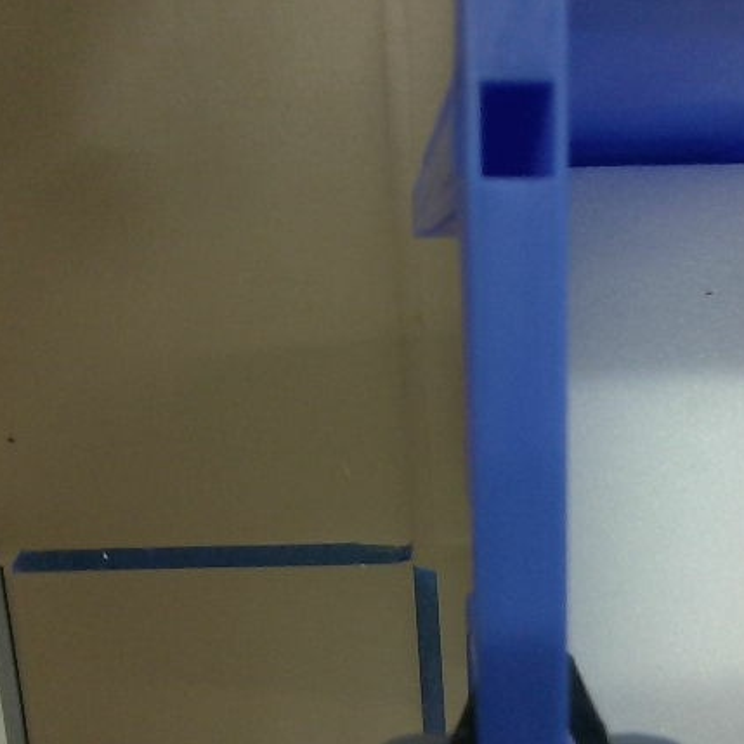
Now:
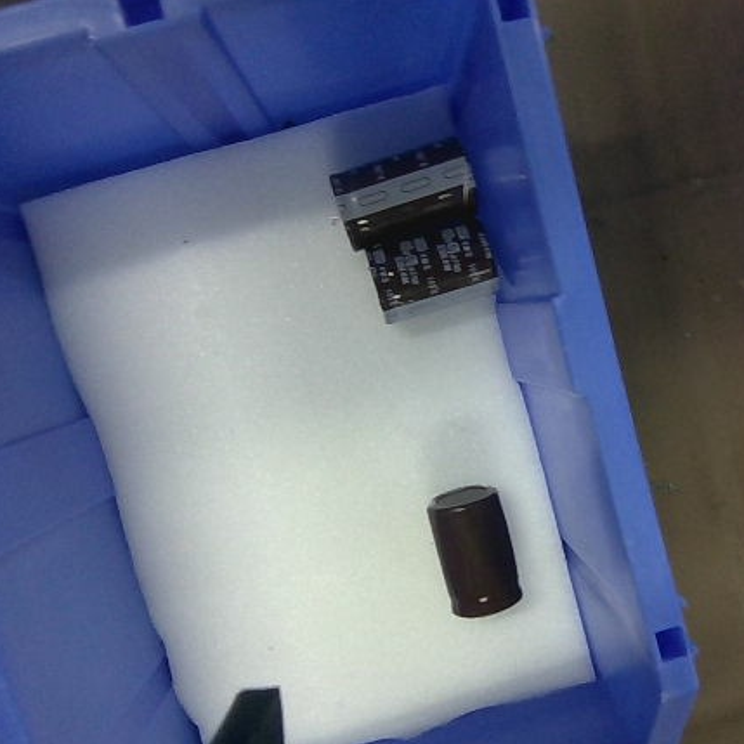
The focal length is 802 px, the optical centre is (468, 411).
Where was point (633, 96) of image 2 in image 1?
out of view
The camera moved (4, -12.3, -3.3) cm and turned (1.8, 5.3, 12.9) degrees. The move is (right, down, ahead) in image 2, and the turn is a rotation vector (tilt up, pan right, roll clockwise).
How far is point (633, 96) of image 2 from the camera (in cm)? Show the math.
In image 1: out of view, so can't triangulate
Estimated depth ~ 35.6 cm
